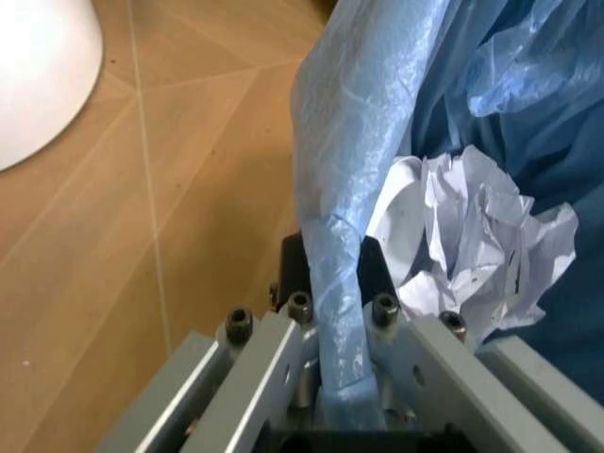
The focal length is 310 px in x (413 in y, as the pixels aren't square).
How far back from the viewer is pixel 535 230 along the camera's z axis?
0.17m

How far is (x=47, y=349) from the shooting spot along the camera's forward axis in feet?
1.14

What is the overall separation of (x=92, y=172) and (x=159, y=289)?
0.537ft

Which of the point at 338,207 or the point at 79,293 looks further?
the point at 79,293

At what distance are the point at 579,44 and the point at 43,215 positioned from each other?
530 mm

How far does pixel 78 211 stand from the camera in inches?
15.75

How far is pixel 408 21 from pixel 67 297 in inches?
16.91

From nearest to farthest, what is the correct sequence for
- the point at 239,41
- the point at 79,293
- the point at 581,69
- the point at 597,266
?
the point at 581,69
the point at 597,266
the point at 79,293
the point at 239,41

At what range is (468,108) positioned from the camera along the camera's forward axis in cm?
17.5

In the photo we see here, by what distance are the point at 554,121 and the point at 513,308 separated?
0.08 m

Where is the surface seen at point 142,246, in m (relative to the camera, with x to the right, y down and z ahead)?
(-0.207, 0.019, 0.398)

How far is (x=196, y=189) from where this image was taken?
0.44m

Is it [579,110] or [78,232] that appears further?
[78,232]

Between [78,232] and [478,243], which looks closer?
[478,243]

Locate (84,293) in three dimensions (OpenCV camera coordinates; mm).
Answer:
(-264, 61, 370)

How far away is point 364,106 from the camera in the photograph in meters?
0.10

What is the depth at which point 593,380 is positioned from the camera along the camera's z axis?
6.76 inches

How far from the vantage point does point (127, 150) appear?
0.44 m

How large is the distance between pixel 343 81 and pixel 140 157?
0.41 meters

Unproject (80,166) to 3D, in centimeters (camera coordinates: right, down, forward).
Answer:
(-30.5, -6.3, 42.1)

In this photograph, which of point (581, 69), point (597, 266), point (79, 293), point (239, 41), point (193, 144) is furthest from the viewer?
point (239, 41)

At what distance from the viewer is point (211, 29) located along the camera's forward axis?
536mm

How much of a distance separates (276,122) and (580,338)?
415 mm
